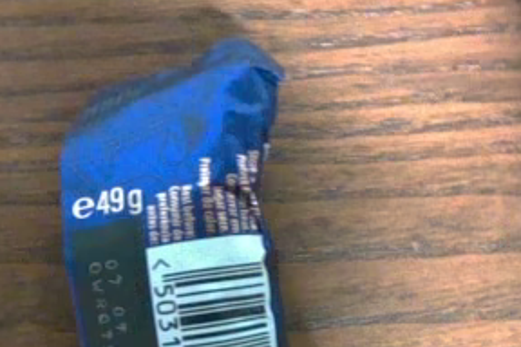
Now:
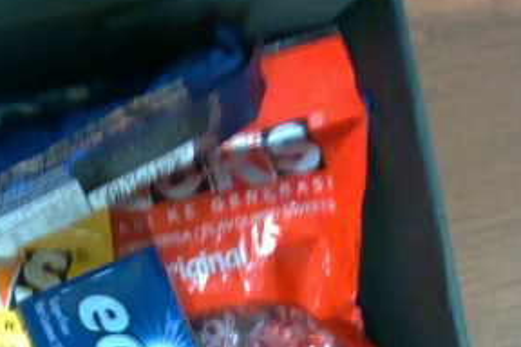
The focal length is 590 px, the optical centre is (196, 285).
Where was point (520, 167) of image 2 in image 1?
out of view
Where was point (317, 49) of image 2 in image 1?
out of view
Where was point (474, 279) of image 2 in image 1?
out of view
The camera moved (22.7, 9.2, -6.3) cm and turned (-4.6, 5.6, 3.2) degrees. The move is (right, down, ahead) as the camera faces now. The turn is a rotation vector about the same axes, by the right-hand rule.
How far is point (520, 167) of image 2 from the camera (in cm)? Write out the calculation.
Same point in image 1: out of view, so can't triangulate
Depth by eye ≈ 24.9 cm
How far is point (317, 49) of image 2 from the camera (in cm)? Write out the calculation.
Same point in image 1: out of view, so can't triangulate
Depth by eye ≈ 16.9 cm
